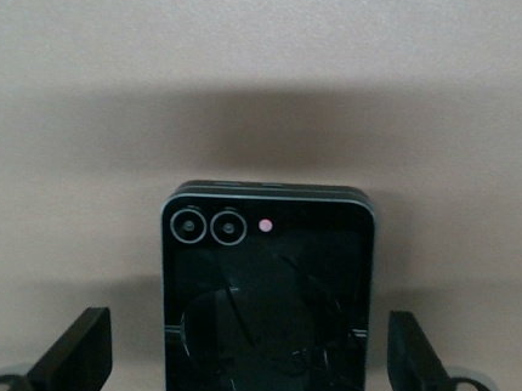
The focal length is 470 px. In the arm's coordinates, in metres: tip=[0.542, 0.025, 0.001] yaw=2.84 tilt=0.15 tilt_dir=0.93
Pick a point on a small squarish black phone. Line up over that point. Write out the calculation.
Small squarish black phone: pixel (267, 261)
Where the gripper would land: (251, 320)
Offset right in the image ≈ 0.007 m
Offset up in the image ≈ 0.025 m
Image right, in the arm's axes = (cos(yaw), sin(yaw)) = (cos(2.84), sin(2.84)) = (-0.955, 0.297)
Image up, in the arm's axes = (-sin(yaw), cos(yaw)) = (-0.297, -0.955)
Move = offset right × image right + offset up × image up = 0.007 × (-0.955, 0.297) + 0.025 × (-0.297, -0.955) = (-0.014, -0.022) m
Target = tip + move = (0.542, 0.025) + (-0.014, -0.022) = (0.528, 0.003) m
Length of the move = √((-0.014)² + (-0.022)²) = 0.026 m
Lined up already (within 0.02 m)? 0.026 ≥ 0.02, so no
